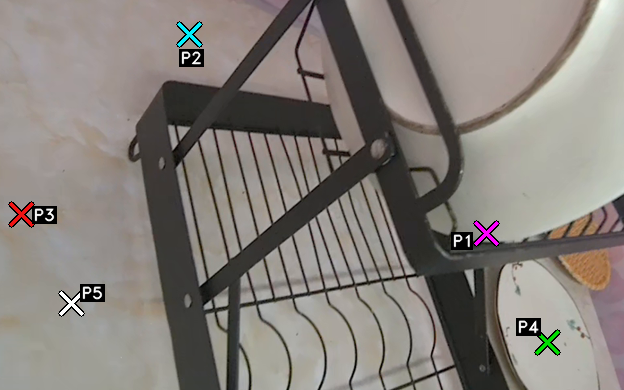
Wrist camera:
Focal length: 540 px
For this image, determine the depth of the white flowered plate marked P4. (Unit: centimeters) about 66.3 centimeters
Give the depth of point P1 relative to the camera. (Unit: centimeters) about 21.6 centimeters
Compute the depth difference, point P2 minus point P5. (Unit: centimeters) about 16.2 centimeters
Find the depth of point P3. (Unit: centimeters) about 38.9 centimeters
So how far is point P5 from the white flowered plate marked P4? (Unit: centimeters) about 54.5 centimeters
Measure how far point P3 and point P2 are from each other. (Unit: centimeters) about 23.7 centimeters
